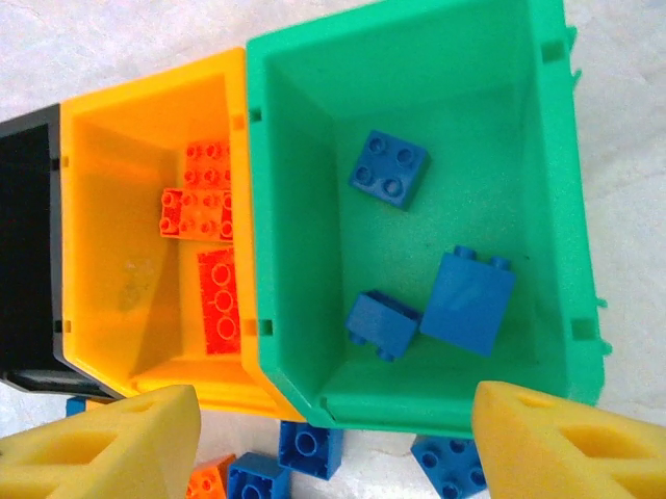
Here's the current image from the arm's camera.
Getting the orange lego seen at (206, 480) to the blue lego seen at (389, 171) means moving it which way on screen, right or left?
Right.

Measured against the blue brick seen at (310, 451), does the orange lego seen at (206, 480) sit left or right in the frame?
Left.

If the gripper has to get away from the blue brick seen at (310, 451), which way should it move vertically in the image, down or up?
Up.

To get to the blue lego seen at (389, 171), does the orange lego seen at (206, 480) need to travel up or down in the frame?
Up.

